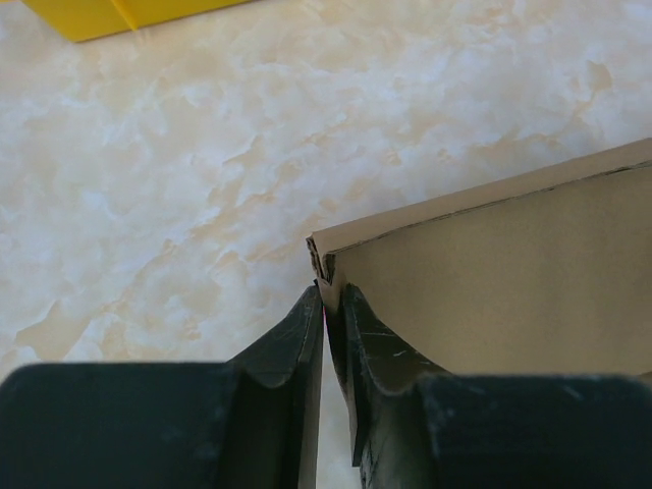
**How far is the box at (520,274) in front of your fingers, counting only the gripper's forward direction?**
around 3.1 centimeters

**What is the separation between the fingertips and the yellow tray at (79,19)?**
around 22.9 centimeters

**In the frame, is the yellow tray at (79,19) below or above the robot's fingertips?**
above

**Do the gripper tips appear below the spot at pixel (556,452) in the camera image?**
no

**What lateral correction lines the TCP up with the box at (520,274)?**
8.9 centimeters to the right

